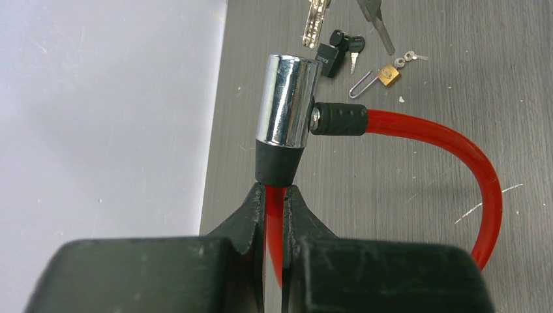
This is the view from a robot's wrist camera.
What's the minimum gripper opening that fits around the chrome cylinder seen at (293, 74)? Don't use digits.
twenty-two millimetres
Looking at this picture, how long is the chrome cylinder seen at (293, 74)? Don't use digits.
thirty-eight millimetres
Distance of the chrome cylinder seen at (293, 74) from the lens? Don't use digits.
one hundred nineteen millimetres
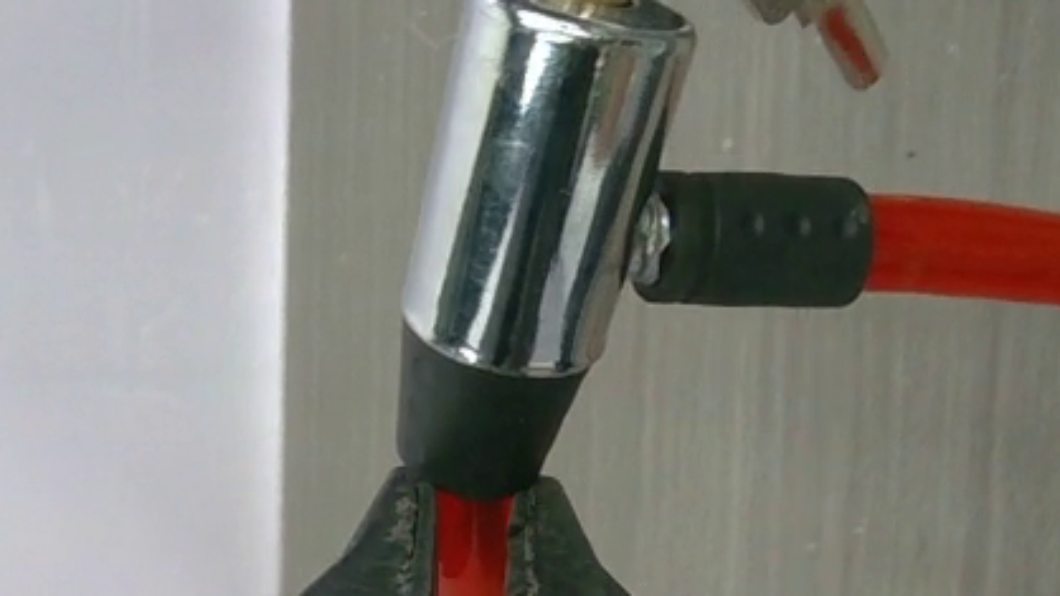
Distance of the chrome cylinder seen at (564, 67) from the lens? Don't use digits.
one hundred twelve millimetres
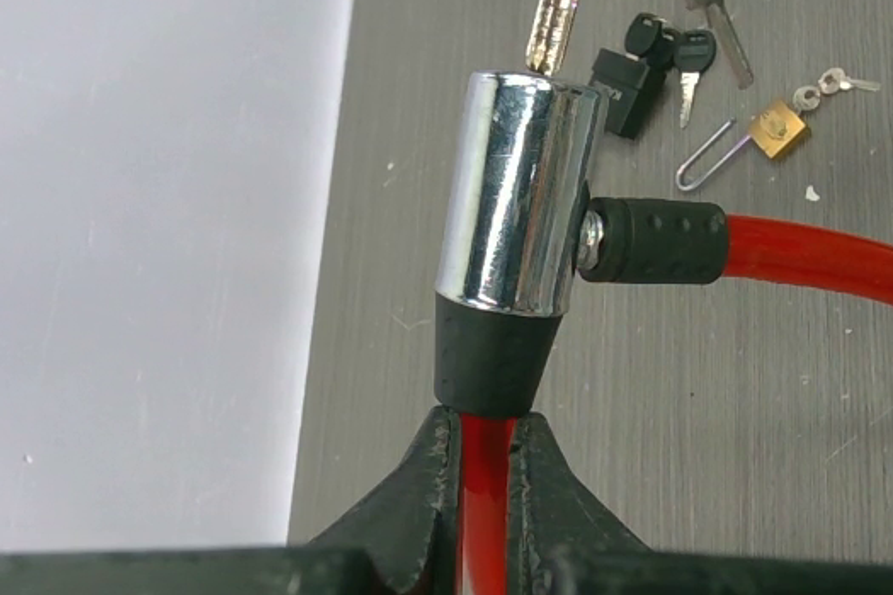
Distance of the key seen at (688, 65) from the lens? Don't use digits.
four hundred eighty-three millimetres
